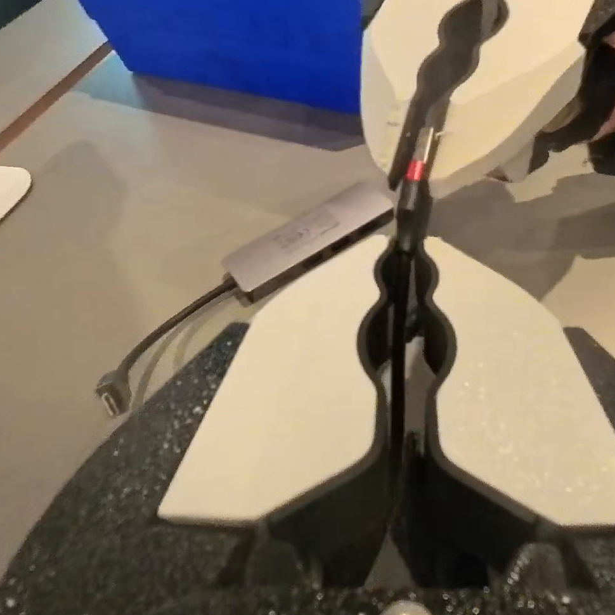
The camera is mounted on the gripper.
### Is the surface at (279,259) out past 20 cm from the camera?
yep

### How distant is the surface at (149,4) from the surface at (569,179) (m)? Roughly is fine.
About 0.33 m apart.

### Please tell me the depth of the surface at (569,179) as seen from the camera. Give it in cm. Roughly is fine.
I'd say 29 cm.

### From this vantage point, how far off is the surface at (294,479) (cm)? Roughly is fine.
Its depth is about 7 cm.

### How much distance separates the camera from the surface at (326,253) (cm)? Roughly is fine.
Roughly 30 cm.

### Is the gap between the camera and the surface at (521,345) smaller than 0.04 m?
nope

